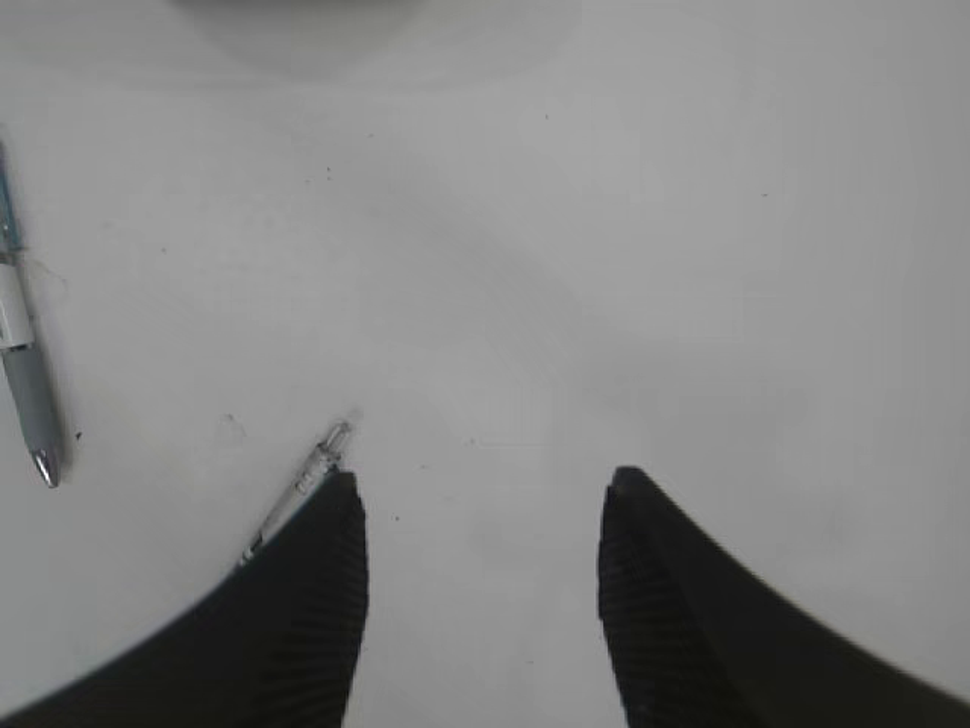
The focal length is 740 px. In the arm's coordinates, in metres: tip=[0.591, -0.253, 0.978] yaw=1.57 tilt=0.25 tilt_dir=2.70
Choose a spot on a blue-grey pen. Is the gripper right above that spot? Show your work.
Blue-grey pen: at (25, 367)
Spot straight below the gripper: (422, 304)
Offset right in the image ≈ -0.148 m
Offset up in the image ≈ -0.019 m
Image right, in the arm's axes = (cos(yaw), sin(yaw)) = (cos(1.57), sin(1.57)) = (0.001, 1.000)
Image up, in the arm's axes = (-sin(yaw), cos(yaw)) = (-1.000, 0.001)
Move = offset right × image right + offset up × image up = -0.148 × (0.001, 1.000) + (-0.019) × (-1.000, 0.001) = (0.019, -0.148) m
New position = tip + move = (0.591, -0.253) + (0.019, -0.148) = (0.610, -0.401) m
Distance to move = √(0.019² + (-0.148)²) = 0.149 m
Lined up (within 0.02 m)? 0.149 ≥ 0.02, so no
